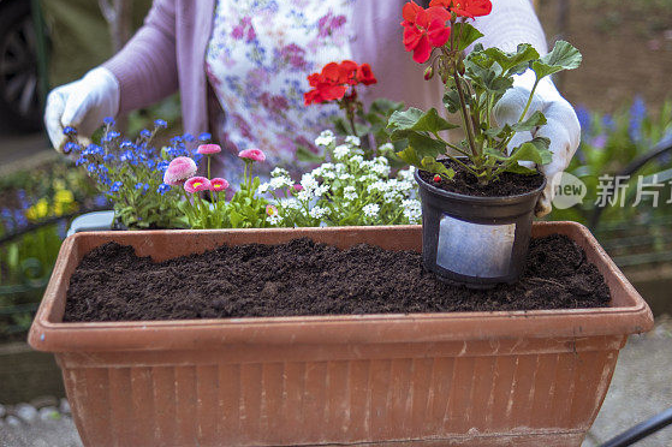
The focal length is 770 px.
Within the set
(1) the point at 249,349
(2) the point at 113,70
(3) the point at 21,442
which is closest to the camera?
(1) the point at 249,349

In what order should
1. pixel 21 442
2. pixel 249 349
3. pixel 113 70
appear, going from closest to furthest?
pixel 249 349
pixel 113 70
pixel 21 442

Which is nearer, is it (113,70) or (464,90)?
(464,90)

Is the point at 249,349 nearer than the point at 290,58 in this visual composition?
Yes

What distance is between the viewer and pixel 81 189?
11.5 ft

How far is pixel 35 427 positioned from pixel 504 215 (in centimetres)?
229

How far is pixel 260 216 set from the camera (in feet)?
4.37

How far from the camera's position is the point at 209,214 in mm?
1300

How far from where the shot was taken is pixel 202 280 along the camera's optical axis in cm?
109

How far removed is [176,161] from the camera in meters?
1.25

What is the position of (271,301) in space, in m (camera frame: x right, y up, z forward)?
(-0.09, -0.10, 1.02)

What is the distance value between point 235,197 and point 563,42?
62 centimetres

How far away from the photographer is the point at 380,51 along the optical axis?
166cm

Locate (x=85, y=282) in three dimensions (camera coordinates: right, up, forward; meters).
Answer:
(-0.35, -0.08, 1.08)

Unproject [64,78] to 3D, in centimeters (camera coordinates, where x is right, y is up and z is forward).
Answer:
(-150, 80, 420)

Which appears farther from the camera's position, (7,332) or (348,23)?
(7,332)

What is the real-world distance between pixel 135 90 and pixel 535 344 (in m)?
1.09

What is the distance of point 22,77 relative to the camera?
14.0 feet

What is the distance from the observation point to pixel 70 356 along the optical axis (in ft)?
3.06

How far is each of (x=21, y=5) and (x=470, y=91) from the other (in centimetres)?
373

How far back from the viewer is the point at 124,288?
106cm

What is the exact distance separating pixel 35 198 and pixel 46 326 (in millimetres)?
2748

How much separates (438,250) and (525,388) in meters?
0.22
